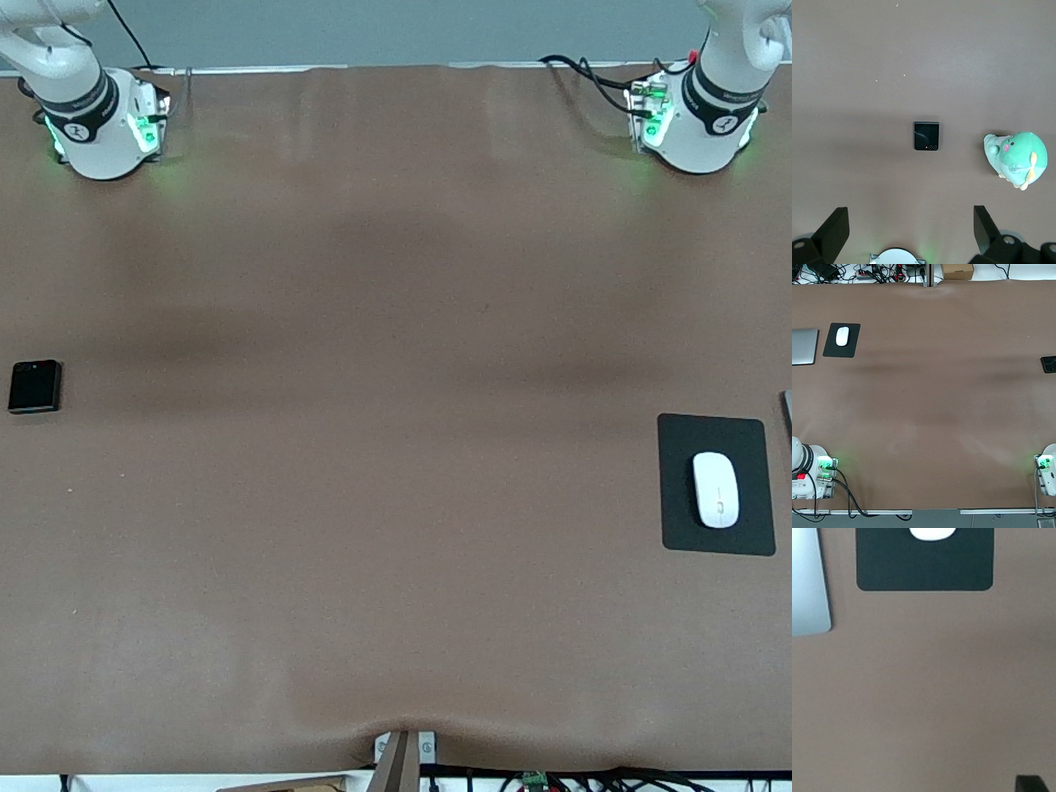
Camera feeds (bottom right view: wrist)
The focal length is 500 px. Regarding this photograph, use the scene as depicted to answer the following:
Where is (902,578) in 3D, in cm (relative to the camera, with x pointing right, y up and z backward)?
(-2.7, 9.8, -59.8)

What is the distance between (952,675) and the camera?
63.5cm

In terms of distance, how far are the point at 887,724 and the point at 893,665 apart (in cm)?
7.9

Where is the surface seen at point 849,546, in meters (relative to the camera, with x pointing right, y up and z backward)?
(-0.090, 0.136, -0.584)

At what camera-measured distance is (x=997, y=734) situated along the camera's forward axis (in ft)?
2.163

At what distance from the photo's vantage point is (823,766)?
665mm

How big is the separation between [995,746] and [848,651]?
228 millimetres

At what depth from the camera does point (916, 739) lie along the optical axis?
0.658 meters

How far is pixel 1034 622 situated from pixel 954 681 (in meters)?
0.123

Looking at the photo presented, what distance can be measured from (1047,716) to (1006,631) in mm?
125

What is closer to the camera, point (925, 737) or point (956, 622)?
point (956, 622)

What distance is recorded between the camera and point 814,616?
0.600 metres

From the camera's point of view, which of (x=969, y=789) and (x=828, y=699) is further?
(x=969, y=789)

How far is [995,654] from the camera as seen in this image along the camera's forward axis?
0.629m

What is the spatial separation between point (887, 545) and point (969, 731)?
0.258m

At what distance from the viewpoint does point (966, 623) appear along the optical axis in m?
0.616

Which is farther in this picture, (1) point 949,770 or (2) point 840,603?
(1) point 949,770

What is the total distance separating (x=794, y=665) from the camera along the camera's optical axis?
0.624 m

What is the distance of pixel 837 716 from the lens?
0.645 metres

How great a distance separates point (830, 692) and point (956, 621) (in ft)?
0.600

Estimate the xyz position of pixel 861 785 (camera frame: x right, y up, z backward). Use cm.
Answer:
(-8.4, -16.4, -67.4)
